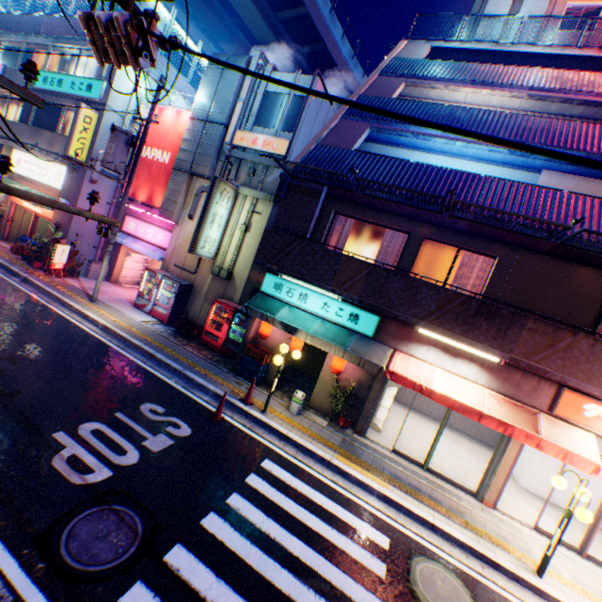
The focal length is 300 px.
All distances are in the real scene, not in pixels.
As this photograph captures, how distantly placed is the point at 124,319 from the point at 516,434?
14.1 meters

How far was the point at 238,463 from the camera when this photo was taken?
23.0 feet

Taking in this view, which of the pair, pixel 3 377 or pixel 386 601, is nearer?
pixel 386 601

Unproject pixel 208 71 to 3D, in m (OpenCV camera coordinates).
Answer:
(-4.42, -10.96, 14.34)

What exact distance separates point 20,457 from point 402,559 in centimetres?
734

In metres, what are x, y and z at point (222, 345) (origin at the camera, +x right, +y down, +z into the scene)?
(-3.35, 1.91, 12.84)

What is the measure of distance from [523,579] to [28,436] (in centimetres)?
1050

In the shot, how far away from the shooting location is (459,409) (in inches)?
317

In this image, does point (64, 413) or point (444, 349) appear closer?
point (64, 413)

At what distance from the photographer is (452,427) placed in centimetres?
1425

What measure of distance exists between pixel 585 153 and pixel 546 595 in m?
11.2

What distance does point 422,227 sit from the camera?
31.3 feet

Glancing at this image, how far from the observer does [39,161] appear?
54.9 ft

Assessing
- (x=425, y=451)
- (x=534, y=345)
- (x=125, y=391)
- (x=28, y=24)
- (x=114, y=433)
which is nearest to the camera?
(x=114, y=433)

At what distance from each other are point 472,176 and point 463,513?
9.34m

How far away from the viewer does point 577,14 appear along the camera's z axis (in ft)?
44.0

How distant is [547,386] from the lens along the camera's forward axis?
800 centimetres

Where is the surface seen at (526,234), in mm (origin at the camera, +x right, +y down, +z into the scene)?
(5549, -1633, 7414)

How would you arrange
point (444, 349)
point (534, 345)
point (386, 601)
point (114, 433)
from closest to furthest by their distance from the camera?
point (386, 601) → point (114, 433) → point (534, 345) → point (444, 349)

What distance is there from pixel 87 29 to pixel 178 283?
1115cm

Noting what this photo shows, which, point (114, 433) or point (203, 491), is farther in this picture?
point (114, 433)

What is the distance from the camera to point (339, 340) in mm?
9617

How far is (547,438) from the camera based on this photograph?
24.3 ft
